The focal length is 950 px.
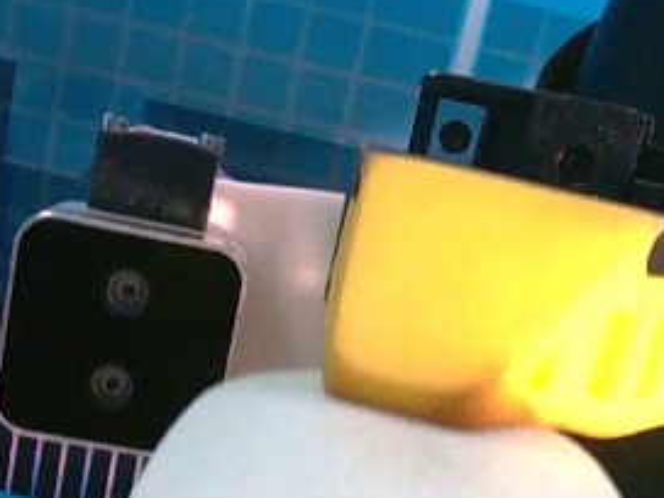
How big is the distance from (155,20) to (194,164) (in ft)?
1.51

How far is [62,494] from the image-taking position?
68.9 cm

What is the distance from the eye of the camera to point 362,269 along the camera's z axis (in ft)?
0.30

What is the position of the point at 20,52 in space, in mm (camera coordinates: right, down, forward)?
(-201, -126, 630)

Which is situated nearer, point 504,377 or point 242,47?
point 504,377

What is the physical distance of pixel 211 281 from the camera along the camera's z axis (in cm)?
17.5

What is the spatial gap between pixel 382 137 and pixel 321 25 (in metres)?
0.08

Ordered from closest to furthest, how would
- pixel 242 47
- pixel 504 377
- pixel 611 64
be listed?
pixel 504 377, pixel 611 64, pixel 242 47

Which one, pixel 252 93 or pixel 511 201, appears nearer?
pixel 511 201

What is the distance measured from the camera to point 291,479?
70mm

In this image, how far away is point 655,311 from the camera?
104 mm

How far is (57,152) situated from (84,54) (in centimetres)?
6.7

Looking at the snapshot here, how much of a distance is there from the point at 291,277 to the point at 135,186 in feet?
0.11

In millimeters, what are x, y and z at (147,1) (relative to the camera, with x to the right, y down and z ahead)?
(-116, -155, 615)

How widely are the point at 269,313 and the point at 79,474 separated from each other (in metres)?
0.55

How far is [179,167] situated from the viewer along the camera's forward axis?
184 mm

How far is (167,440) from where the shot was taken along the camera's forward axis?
7.6 cm

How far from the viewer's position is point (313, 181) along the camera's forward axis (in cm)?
62.6

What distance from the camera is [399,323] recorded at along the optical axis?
0.09 m

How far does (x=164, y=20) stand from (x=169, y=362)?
478 millimetres

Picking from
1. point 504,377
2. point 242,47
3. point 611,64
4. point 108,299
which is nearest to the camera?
point 504,377

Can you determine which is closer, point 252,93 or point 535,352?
point 535,352

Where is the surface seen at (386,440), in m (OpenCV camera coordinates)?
(0.005, 0.016, 0.079)
